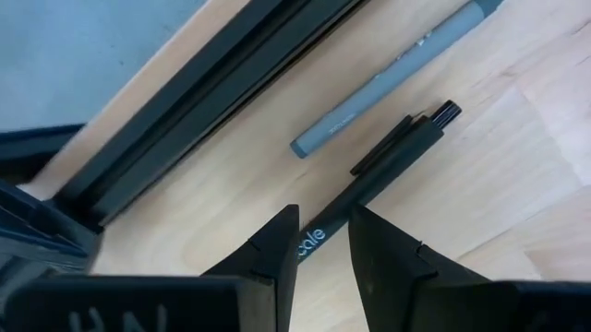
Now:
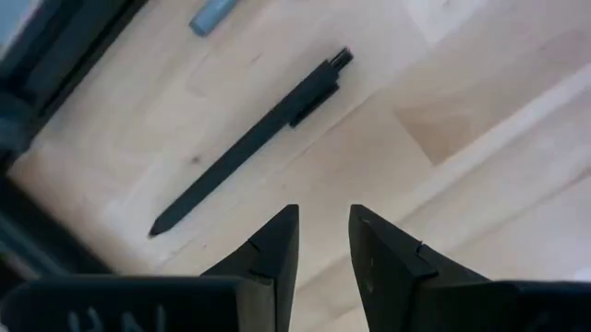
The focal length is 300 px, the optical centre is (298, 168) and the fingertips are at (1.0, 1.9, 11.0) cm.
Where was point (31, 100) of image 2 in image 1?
[98, 220]
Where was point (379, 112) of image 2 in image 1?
[513, 253]
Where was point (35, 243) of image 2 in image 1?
out of view
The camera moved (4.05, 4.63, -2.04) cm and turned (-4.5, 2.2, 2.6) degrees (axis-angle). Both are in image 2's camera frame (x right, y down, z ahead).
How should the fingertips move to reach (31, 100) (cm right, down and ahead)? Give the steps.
Match in image 1: (98, 220)
Lens distortion: small
With the camera's turn undone = (98, 220) rotated by (4.5, -2.2, -2.6) degrees = (86, 206)
Disparity in y = 206 - 100 = 106 px
Pixels from centre = 206 - 168 = 38 px
Depth = (focal length * move down - pixels from centre * move ahead) / disparity = (300 * 4.63 - 38 * (-2.04)) / 106 = (1389 - (-77.52)) / 106 = 1466.52 / 106 = 13.8 cm
Right of the camera = (x - centre x) * depth / focal length = (31 - 298) * 13.8 / 300 = -12.3 cm
Down from the camera = (y - centre y) * depth / focal length = (100 - 168) * 13.8 / 300 = -3.1 cm
From the fingertips = (right, down, depth) - fingertips = (-12.3, -3.1, 13.8) - (1.0, 1.9, 11.0) = (-13.3, -5.0, 2.8) cm
Between the fingers? no
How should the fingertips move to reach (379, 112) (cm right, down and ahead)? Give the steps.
Match in image 1: (513, 253)
Lens distortion: small
With the camera's turn undone = (513, 253) rotated by (4.5, -2.2, -2.6) degrees = (495, 217)
Disparity in x = 495 - 379 = 116 px
Pixels from centre = 495 - 298 = 197 px
Depth = (focal length * move right - pixels from centre * move ahead) / disparity = (300 * 4.05 - 197 * (-2.04)) / 116 = (1215 - (-401.88)) / 116 = 1616.88 / 116 = 13.9 cm
Right of the camera = (x - centre x) * depth / focal length = (379 - 298) * 13.9 / 300 = 3.8 cm
Down from the camera = (y - centre y) * depth / focal length = (112 - 168) * 13.9 / 300 = -2.6 cm
From the fingertips = (right, down, depth) - fingertips = (3.8, -2.6, 13.9) - (1.0, 1.9, 11.0) = (2.8, -4.5, 2.9) cm
Between the fingers? no
